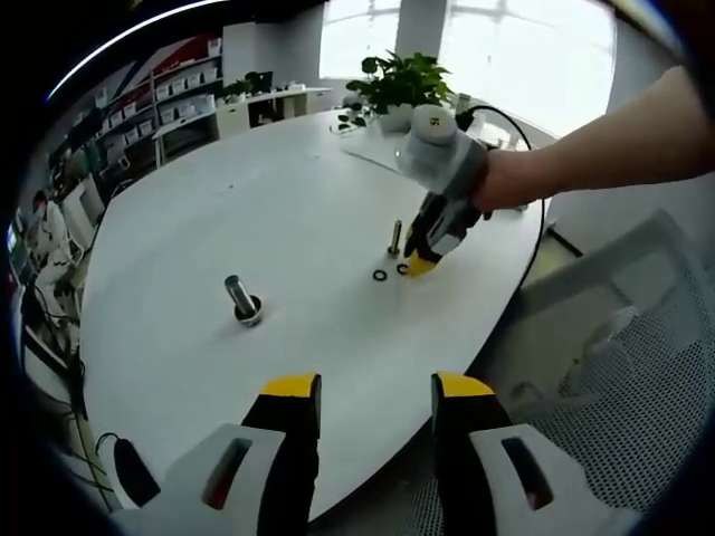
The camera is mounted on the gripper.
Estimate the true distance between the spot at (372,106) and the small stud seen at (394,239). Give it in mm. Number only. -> 704
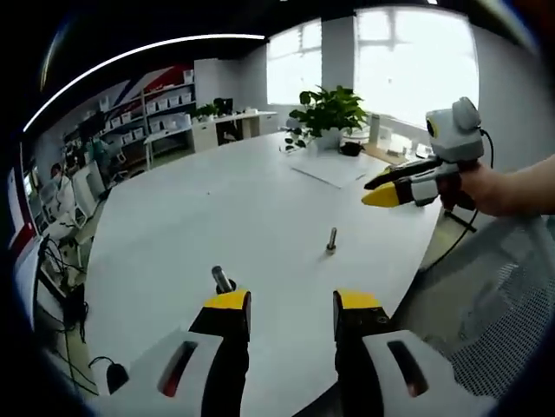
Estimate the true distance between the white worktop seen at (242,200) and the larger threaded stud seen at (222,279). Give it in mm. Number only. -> 310
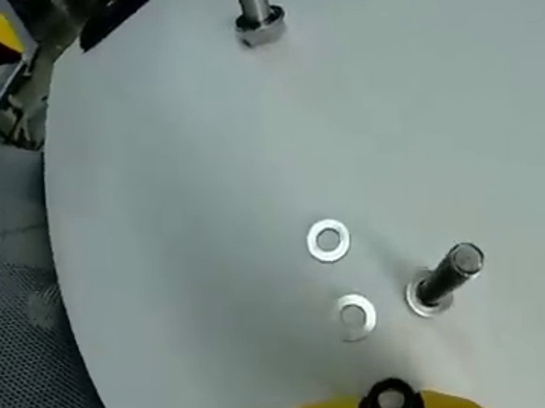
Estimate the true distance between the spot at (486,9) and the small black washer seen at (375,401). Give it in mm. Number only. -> 288
